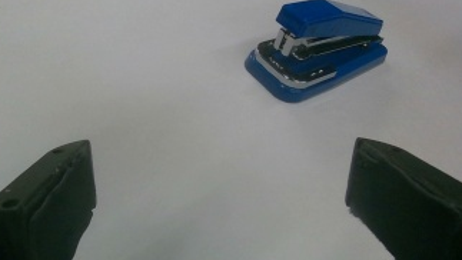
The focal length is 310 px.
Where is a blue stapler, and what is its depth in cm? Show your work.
Position in the image: (325, 46)
Edge pixels: (253, 74), (371, 14)
Apparent size = sqrt((371 - 253)**2 + (74 - 14)**2) = 132 px
Actual size ~ 10.4 cm
Distance = focal length * actual size / apparent size = 310 * 10.4 / 132 = 24.4 cm
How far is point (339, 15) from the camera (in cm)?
21.4
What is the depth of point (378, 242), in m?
0.165
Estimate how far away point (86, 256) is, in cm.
14.1
